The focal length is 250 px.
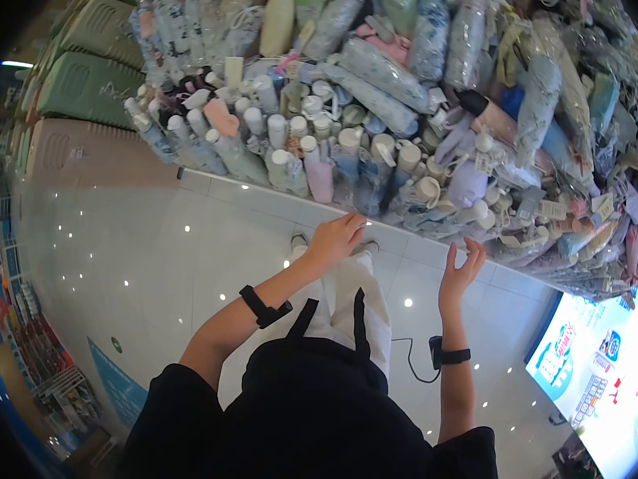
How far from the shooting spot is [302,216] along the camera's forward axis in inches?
53.80

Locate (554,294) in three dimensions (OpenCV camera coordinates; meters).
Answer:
(1.680, 0.399, 1.108)

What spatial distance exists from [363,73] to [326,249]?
284 mm

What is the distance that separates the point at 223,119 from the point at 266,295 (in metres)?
0.345

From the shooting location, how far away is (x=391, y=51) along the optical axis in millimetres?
300

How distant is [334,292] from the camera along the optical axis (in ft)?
3.530

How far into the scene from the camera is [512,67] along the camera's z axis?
24.2cm

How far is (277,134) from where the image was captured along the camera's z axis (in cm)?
43.8

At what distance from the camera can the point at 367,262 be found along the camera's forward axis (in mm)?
1255

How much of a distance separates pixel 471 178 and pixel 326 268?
0.921 feet

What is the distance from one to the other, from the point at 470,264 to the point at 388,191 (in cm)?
25.0

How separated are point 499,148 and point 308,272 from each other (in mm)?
378

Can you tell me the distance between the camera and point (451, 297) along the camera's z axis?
387mm

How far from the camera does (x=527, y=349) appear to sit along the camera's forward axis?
129.4 cm

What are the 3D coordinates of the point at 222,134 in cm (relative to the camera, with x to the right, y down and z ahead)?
(-20.1, -21.4, 44.4)

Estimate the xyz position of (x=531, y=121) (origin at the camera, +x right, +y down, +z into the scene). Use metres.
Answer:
(0.315, -0.179, 0.230)

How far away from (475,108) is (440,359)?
0.454m

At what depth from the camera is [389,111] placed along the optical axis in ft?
1.118

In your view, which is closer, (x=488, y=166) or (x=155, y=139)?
(x=488, y=166)
